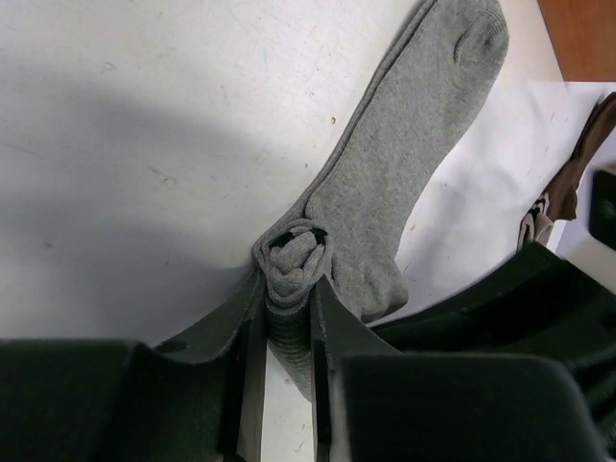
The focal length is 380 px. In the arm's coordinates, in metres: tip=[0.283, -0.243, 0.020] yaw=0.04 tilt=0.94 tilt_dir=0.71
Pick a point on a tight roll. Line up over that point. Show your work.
Tight roll: pixel (294, 260)
Going straight down, the gripper lands at: (271, 268)
Offset right in the image ≈ -0.003 m
Offset up in the image ≈ 0.010 m
Image right, in the arm's axes = (cos(yaw), sin(yaw)) = (cos(0.04), sin(0.04)) = (0.999, 0.040)
Image up, in the arm's axes = (-sin(yaw), cos(yaw)) = (-0.040, 0.999)
Move = offset right × image right + offset up × image up = -0.003 × (0.999, 0.040) + 0.010 × (-0.040, 0.999) = (-0.003, 0.010) m
Goal = tip + move = (0.283, -0.243) + (-0.003, 0.010) = (0.280, -0.233) m
Length of the move = √((-0.003)² + 0.010²) = 0.010 m
Lined up before moving (within 0.02 m)? 0.010 < 0.02, so yes
